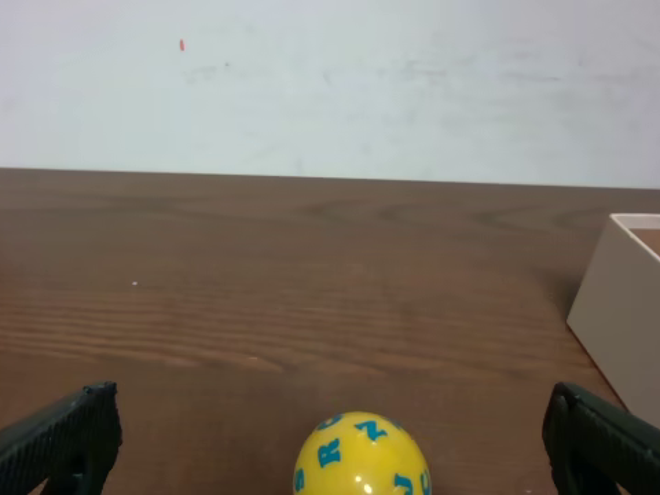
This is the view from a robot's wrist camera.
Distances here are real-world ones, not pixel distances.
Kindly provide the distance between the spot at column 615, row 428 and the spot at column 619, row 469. 0.6 cm
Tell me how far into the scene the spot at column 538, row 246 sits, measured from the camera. 47.6 cm
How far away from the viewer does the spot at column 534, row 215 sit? 53.7 cm
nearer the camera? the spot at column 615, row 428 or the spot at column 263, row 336 the spot at column 615, row 428
